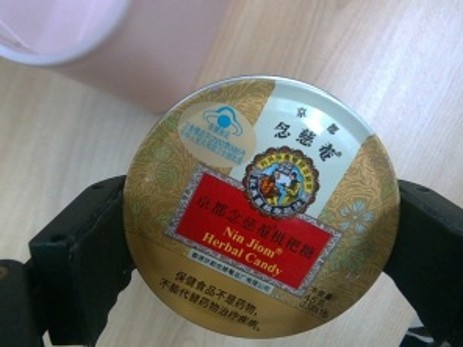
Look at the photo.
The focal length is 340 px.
The candy tin less wide than 40 millimetres? (yes/no)
No.
